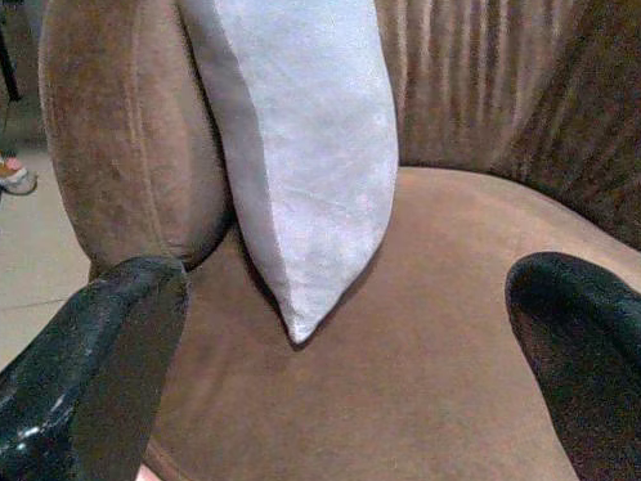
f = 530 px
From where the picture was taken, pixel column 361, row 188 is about 18.4 inches away.
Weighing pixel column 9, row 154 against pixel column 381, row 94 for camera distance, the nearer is pixel column 381, row 94.
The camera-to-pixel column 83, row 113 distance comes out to 16.6 inches.
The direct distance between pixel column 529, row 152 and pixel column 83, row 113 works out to 23.5 inches.
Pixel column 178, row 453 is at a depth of 17.5 inches.
